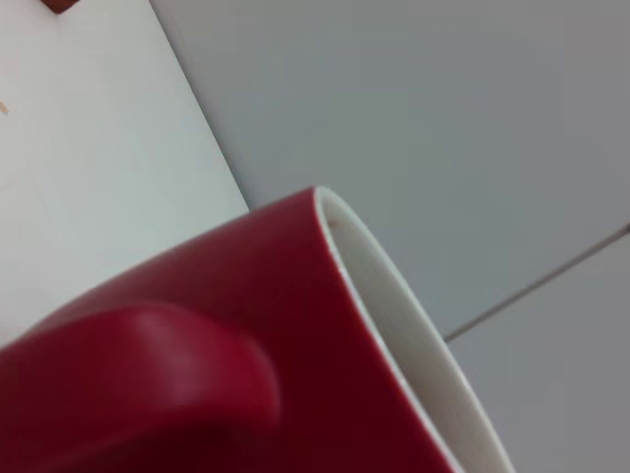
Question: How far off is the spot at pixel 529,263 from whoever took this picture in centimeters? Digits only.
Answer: 43.7

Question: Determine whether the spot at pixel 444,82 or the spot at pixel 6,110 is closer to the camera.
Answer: spot at pixel 6,110

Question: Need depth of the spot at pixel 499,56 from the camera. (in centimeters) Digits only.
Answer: 47.1

